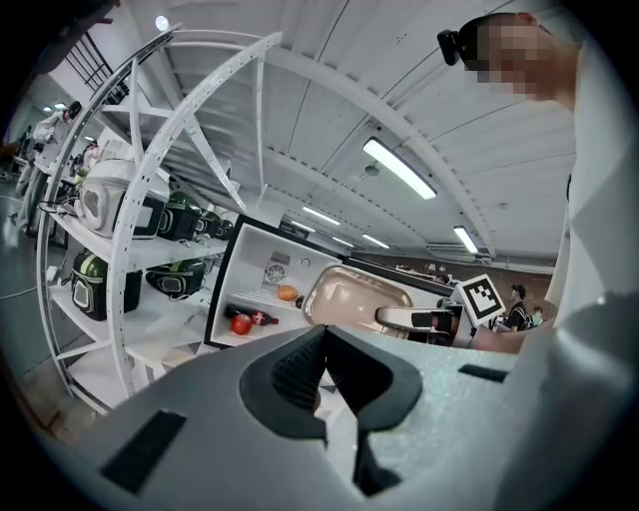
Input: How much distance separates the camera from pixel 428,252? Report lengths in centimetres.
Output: Close to 400.9 cm.
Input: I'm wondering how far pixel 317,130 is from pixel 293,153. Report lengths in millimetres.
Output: The distance is about 856 mm.
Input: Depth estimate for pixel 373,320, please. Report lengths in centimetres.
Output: 22.2 cm from the camera.
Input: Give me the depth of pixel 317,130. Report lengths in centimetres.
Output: Pixel 317,130 sits about 178.1 cm away.
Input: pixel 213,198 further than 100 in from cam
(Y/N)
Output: N.
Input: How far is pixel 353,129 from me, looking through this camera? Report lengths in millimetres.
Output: Roughly 1570 mm.
